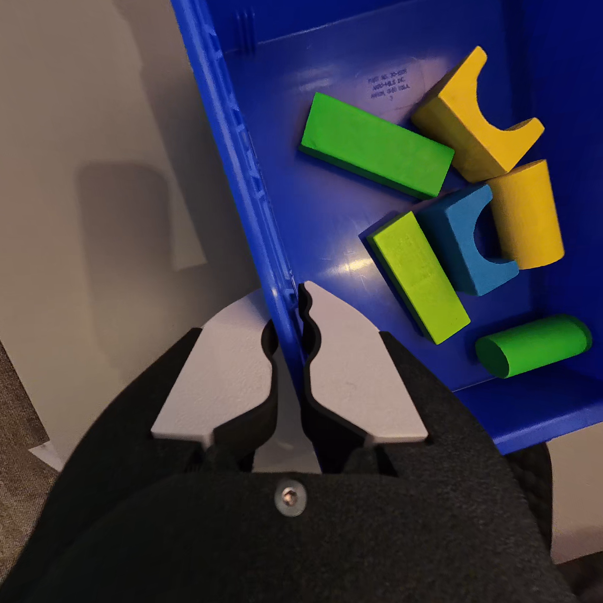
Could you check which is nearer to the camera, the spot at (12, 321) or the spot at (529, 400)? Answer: the spot at (12, 321)
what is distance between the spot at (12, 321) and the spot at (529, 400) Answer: approximately 0.350 m
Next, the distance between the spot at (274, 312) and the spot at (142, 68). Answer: approximately 0.166 m
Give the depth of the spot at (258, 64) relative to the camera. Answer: approximately 0.160 m
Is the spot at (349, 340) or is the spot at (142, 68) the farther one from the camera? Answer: the spot at (142, 68)
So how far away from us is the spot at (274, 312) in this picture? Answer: approximately 0.098 m
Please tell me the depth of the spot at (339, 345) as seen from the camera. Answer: approximately 0.090 m
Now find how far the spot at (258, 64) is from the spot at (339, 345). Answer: approximately 0.170 m
